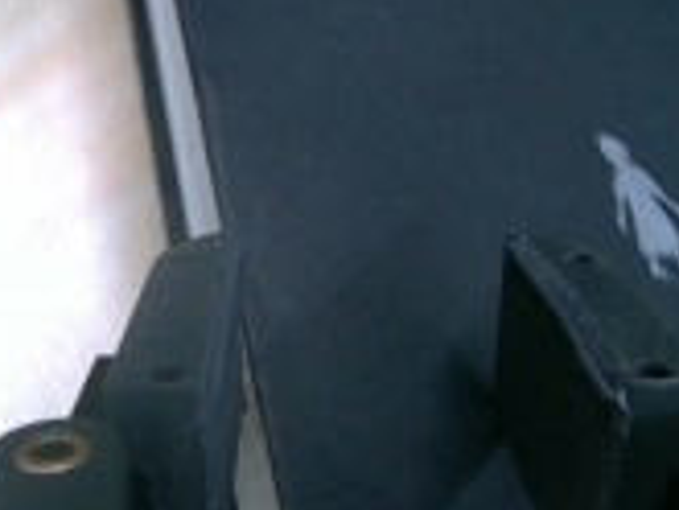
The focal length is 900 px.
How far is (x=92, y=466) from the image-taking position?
0.217ft

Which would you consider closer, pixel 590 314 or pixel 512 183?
pixel 590 314

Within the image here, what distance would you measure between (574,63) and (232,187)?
0.072m

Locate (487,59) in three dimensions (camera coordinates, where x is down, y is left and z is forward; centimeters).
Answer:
(-3.0, -2.2, 13.6)

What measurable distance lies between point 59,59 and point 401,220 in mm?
83

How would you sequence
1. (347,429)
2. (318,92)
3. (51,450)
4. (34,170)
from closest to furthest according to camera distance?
1. (51,450)
2. (347,429)
3. (318,92)
4. (34,170)

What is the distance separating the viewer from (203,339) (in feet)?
0.259

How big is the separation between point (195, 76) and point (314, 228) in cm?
2.5

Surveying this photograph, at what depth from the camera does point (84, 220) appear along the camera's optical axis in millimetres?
147

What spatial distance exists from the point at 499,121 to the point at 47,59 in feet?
0.270

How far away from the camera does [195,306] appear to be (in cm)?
8.4

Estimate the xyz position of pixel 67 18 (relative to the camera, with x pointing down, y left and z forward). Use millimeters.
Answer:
(-44, 51, 163)

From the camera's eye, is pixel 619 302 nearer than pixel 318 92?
Yes

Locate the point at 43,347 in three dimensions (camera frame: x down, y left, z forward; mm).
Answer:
(14, 46, 135)

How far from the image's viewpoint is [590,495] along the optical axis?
0.075 m

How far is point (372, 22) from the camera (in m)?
0.130

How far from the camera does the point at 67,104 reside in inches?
6.10

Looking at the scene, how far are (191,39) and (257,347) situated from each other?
0.043 metres

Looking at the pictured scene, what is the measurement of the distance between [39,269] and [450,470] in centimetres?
7.7

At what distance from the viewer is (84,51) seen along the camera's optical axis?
0.529ft

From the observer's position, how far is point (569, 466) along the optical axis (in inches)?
3.16

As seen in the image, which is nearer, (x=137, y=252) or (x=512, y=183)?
(x=512, y=183)

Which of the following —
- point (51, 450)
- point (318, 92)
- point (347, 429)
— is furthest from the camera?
point (318, 92)
